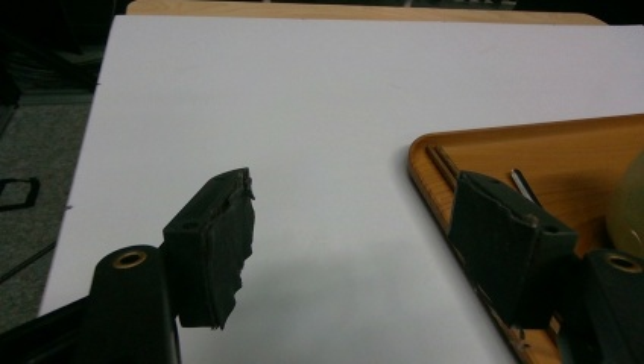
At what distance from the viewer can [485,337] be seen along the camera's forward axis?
0.552ft

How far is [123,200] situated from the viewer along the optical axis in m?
0.192

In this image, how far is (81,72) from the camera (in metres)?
1.079

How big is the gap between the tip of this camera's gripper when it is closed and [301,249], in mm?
82

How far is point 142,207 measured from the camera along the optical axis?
0.192 metres

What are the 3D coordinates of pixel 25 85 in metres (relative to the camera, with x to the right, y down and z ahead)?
(-0.980, -0.320, 1.080)

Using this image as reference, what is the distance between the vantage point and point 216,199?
0.081 m

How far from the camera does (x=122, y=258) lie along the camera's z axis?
0.067m

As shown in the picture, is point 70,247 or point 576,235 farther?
point 70,247

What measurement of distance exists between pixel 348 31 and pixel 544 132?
23.3 cm

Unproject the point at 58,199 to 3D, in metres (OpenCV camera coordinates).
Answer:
(-0.700, 0.045, 0.868)

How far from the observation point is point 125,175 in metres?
0.205

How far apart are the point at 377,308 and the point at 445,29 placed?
39.6 cm

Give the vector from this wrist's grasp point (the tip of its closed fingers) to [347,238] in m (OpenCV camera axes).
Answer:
(0.005, 0.026, 0.083)

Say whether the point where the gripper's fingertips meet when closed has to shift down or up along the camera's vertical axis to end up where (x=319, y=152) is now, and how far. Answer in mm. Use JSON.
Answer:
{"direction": "up", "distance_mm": 29}

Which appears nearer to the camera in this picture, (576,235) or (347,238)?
(576,235)

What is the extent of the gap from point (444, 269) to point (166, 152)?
0.632 ft

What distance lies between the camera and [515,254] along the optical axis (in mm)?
74

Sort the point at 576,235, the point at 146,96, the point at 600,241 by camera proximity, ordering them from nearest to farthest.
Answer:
the point at 576,235, the point at 600,241, the point at 146,96

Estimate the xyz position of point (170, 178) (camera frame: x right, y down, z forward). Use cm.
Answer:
(-9.6, -0.3, 20.8)

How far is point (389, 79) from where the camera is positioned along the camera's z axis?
1.069 ft

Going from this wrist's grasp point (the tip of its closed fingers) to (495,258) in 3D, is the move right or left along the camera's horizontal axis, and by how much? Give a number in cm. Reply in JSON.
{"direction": "right", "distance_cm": 3.3}

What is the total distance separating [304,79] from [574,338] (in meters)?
0.279

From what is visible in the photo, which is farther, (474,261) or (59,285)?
(59,285)

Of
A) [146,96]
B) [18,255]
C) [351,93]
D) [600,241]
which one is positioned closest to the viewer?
[600,241]

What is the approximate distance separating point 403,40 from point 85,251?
371 millimetres

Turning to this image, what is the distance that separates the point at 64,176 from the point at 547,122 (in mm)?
1115
